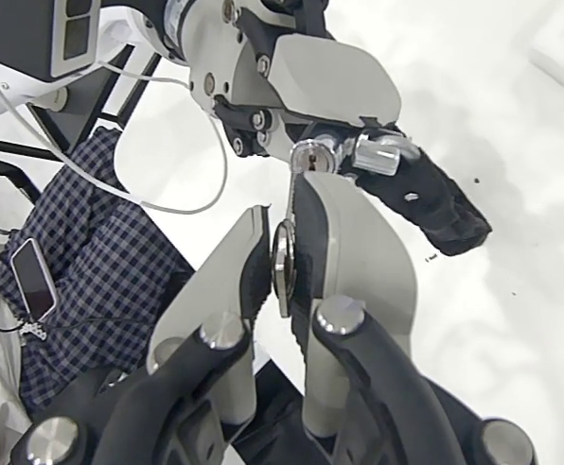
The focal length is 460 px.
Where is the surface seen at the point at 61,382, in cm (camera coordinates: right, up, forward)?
(-38.1, -25.6, 78.9)

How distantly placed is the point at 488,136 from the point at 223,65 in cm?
29.5

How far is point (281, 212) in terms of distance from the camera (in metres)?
0.53

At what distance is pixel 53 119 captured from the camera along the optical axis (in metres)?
1.21

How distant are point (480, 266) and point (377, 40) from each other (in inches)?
10.36

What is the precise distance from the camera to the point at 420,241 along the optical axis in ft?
1.46

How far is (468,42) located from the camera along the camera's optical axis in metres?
0.42

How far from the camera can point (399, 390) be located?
0.241 feet

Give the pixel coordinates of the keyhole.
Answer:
(311,160)

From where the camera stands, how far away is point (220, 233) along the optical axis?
585 millimetres

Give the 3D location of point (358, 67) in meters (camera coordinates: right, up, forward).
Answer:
(0.031, 0.070, 0.186)

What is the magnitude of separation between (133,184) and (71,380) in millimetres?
370

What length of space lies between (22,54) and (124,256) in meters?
0.63

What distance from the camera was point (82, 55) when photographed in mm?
194

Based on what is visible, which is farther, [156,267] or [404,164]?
[156,267]

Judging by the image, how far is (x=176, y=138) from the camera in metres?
0.64

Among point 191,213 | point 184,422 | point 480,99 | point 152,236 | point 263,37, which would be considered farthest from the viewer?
point 152,236

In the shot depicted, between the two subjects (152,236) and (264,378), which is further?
(264,378)
